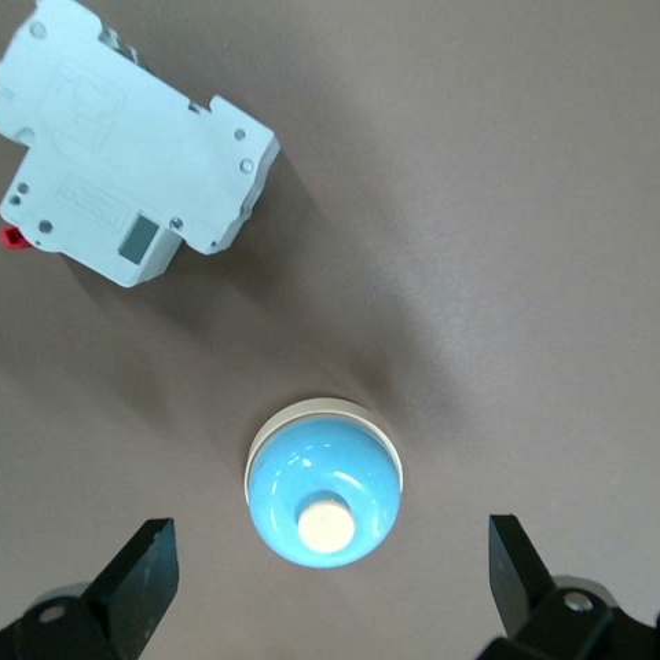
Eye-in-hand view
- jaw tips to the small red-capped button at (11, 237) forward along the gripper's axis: 1.3 centimeters
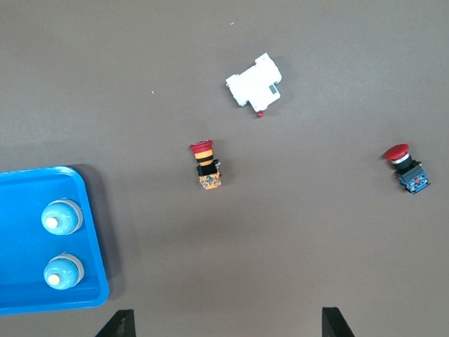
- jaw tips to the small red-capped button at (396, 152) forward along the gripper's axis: 34.8 centimeters
